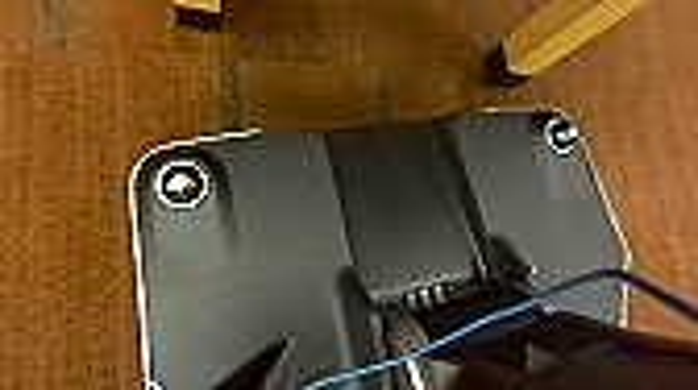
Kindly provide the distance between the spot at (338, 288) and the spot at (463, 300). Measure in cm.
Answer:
about 13.4 cm
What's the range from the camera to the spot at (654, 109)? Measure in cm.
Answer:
about 106.4 cm
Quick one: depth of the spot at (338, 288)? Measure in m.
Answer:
about 0.421 m
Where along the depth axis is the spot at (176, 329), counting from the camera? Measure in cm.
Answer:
about 38.5 cm
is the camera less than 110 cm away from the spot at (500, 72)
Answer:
yes
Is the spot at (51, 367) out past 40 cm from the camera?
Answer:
yes
